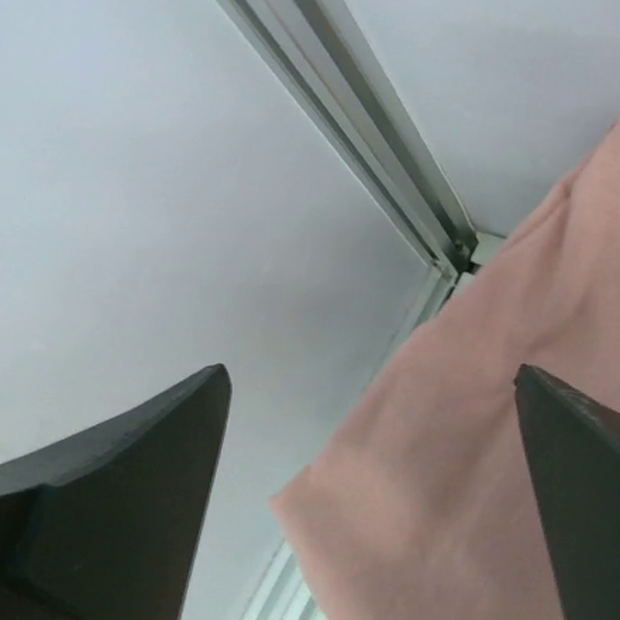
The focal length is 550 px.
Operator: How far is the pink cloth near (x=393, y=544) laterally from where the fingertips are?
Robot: Right: 1.2 cm.
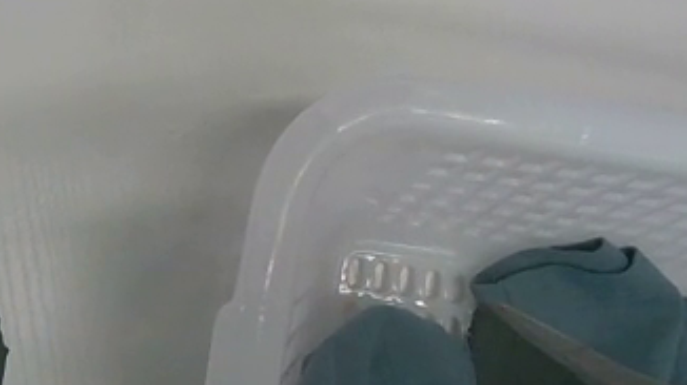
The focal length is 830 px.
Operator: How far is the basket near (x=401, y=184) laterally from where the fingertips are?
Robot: Right: 4.7 cm.
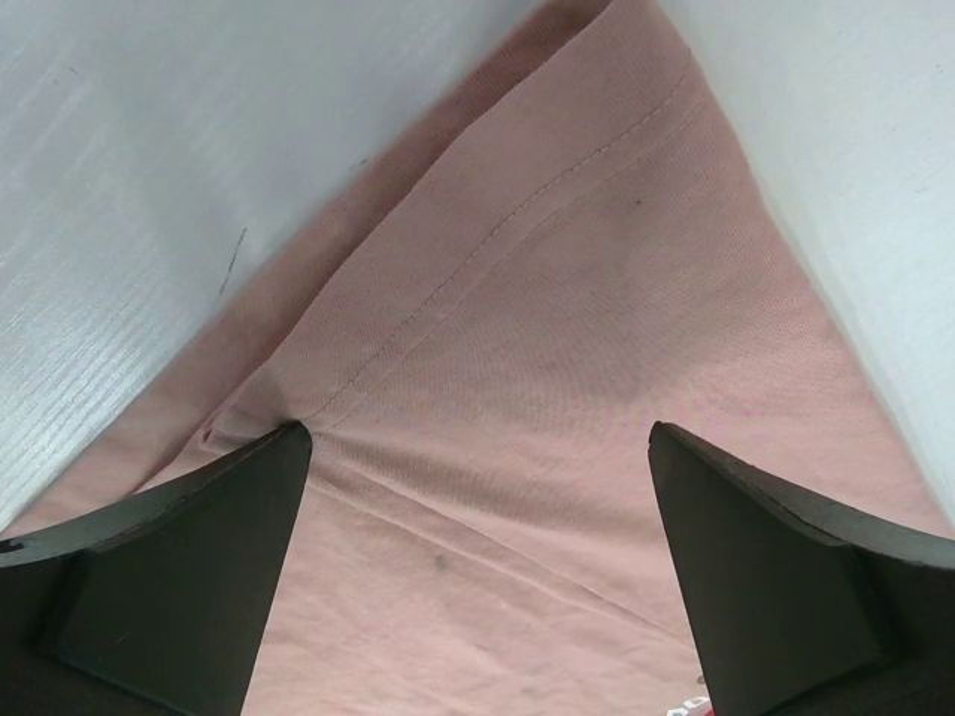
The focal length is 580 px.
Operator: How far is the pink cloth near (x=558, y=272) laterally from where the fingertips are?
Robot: Right: 2.2 cm.
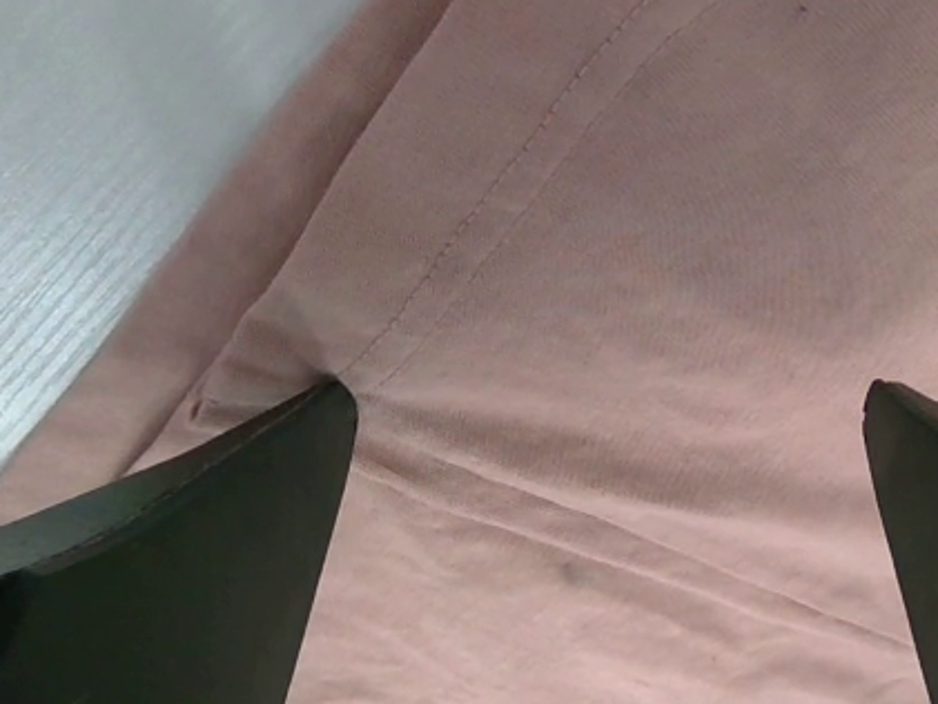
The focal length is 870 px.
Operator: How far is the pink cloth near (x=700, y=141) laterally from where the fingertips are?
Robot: Right: 1.7 cm.
